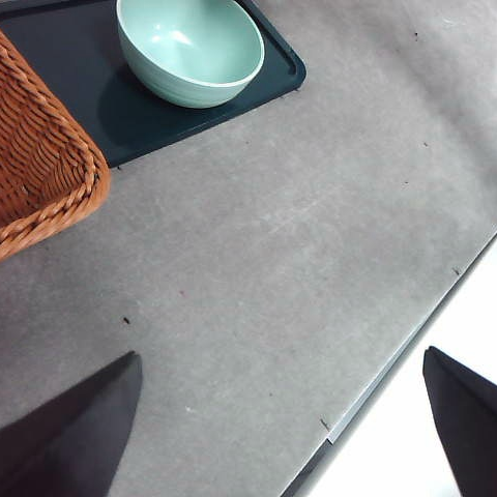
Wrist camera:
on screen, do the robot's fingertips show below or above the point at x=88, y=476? Above.
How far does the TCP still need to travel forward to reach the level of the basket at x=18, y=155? 20.7 cm.
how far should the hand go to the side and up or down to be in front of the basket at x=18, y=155 Left by 17.6 cm and up by 2.0 cm.
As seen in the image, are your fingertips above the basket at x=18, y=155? No.
